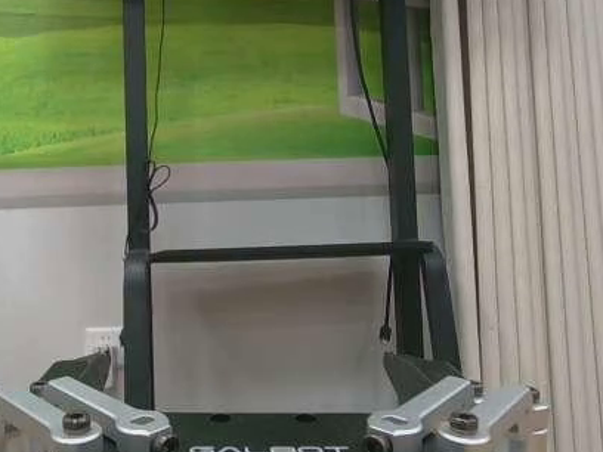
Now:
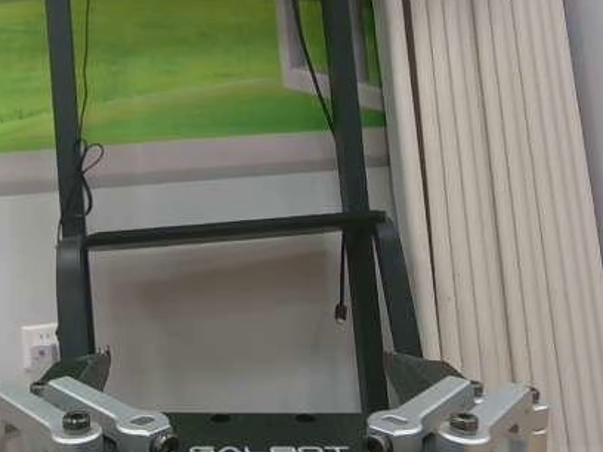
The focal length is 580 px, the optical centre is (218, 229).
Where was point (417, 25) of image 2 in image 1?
[473, 60]
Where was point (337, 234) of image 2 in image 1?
[385, 257]
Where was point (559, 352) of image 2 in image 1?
[601, 384]
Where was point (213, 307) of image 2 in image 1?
[263, 320]
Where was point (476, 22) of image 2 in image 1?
[533, 59]
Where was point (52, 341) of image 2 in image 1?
[113, 344]
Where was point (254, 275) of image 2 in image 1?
[304, 291]
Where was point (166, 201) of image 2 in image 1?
[224, 218]
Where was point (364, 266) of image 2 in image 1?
[410, 289]
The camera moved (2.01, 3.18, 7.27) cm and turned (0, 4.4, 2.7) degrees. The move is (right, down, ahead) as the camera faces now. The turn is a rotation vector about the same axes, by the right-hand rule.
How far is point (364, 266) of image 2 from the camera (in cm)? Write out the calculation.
In image 1: (410, 289)
Lens distortion: small
Corrected for the turn = (410, 289) rotated by (0, -4.4, -2.7) degrees = (364, 280)
Shift in y = 280 - 266 = 14 px
Pixels from centre = 280 - 229 = 51 px
Depth = (focal length * move down - pixels from centre * move ahead) / shift = (580 * 3.18 - 51 * 7.27) / 14 = (1844.4 - 370.77) / 14 = 1473.63 / 14 = 105.3 cm
